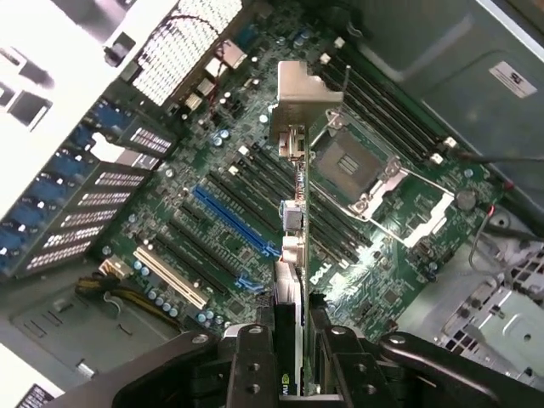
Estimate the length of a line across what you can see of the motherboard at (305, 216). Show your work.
Actual size ≈ 29.2 cm
Opposite edges: (183, 121), (412, 299)
Size in pixels = √((412 - 183)² + (299 - 121)²) = 290 px
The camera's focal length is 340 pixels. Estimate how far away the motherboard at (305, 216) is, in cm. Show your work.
Distance = focal length · actual size / size in pixels = 340 · 29.2 / 290 = 34.2 cm
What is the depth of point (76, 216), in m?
0.250
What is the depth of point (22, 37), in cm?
33.6
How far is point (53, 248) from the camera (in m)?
0.256
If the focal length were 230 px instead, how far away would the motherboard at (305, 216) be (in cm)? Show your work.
Distance = focal length · actual size / size in pixels = 230 · 29.2 / 290 = 23.2 cm
